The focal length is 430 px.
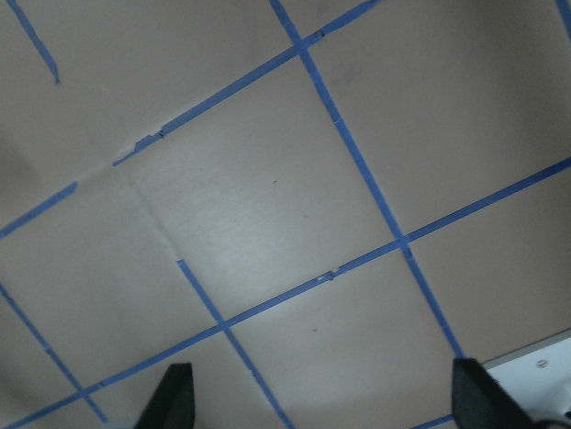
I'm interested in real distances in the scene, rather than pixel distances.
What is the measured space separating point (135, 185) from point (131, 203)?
0.024m

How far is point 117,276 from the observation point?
0.540 m

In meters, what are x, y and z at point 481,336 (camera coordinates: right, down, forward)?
(0.239, 0.149, 0.517)

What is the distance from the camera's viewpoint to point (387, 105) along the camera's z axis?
0.448 m

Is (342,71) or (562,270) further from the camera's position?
(562,270)

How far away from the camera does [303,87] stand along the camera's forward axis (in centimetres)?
45.1

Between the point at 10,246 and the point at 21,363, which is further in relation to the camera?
the point at 21,363

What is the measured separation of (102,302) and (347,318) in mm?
316

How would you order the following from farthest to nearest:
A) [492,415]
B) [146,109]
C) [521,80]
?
[146,109] → [521,80] → [492,415]

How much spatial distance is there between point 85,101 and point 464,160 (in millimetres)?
421

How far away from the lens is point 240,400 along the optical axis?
0.580m

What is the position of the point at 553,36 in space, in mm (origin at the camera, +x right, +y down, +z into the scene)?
(261, -174, 413)

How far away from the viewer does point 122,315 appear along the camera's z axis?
0.557m

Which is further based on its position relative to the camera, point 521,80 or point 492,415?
point 521,80

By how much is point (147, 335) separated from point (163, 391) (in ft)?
1.557

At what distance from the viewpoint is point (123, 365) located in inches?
22.88

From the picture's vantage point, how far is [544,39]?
41.5cm

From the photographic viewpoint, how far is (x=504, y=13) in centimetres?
41.2

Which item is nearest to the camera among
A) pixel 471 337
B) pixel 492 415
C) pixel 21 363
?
pixel 492 415

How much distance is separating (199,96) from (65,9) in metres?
0.165

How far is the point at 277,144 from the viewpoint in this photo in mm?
471

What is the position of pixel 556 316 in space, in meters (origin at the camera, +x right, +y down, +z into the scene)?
(0.321, 0.121, 0.500)

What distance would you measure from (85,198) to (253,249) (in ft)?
0.689
